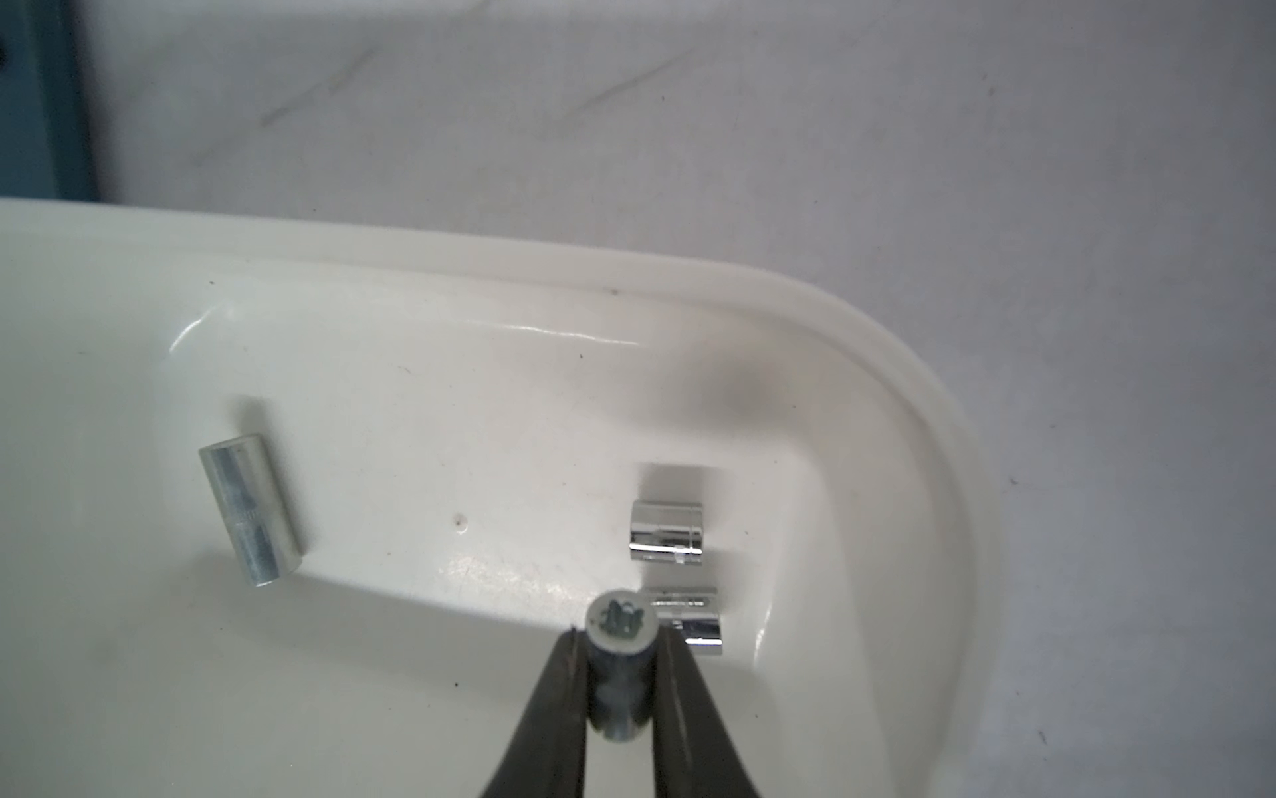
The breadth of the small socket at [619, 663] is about 1.2cm.
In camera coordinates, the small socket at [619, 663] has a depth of 7.9cm.
